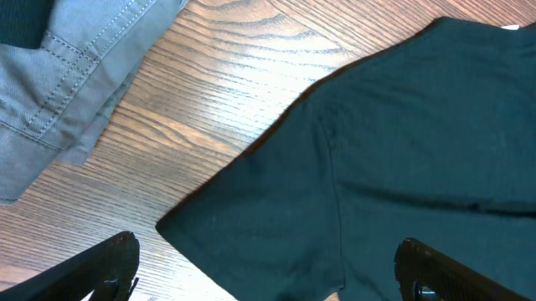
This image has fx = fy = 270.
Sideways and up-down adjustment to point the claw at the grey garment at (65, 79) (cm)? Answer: 11.9 cm left; 4.0 cm up
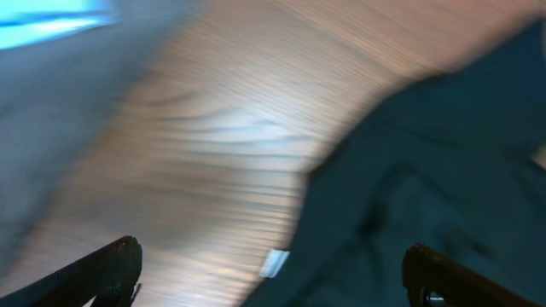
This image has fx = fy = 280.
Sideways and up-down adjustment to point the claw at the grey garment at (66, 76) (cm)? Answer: 14.0 cm left; 3.8 cm up
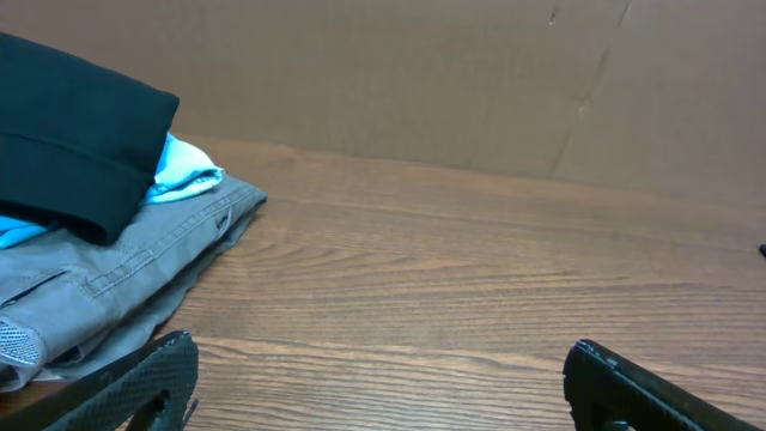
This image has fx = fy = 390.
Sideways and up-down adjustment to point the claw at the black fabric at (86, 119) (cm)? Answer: 22.0 cm left; 1.2 cm up
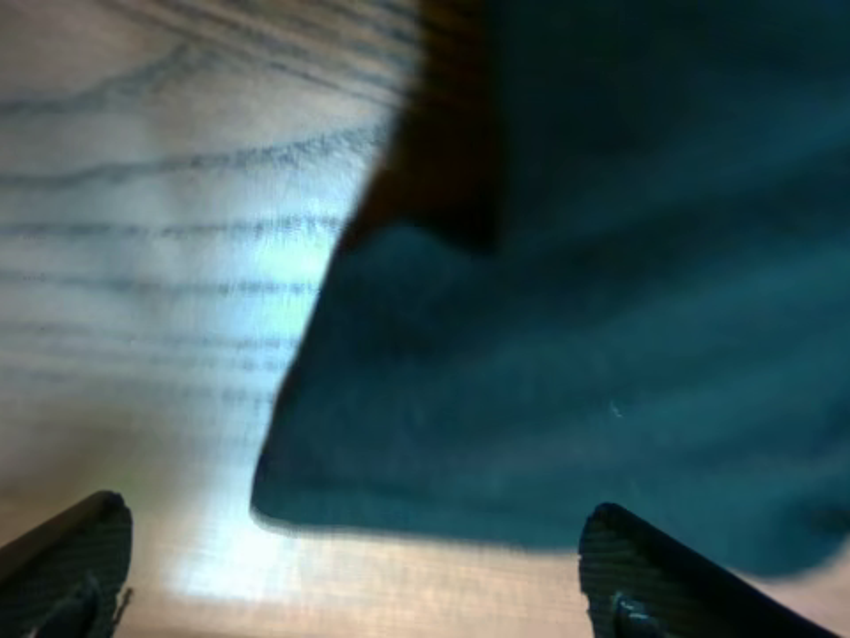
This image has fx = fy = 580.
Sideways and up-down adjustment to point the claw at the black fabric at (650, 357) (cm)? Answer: 6.3 cm right; 1.1 cm up
